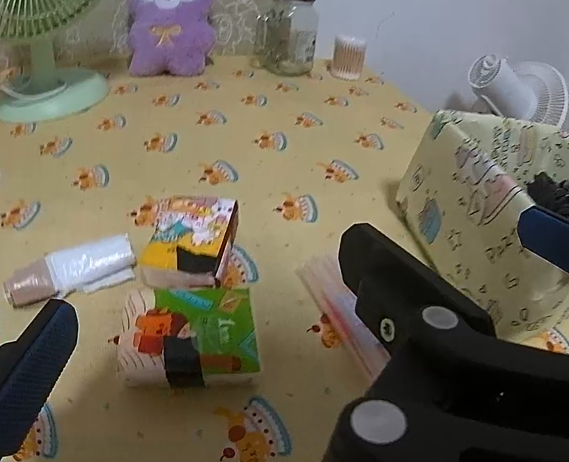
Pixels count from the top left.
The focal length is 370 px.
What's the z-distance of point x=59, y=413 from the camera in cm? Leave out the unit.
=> 15.2
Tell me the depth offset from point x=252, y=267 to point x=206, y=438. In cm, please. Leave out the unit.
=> -9.2
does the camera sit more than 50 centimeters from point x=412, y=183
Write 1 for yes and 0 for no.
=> 0
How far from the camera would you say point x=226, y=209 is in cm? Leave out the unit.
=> 25.8
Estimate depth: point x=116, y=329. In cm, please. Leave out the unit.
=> 20.0
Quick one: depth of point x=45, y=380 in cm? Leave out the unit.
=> 7.9
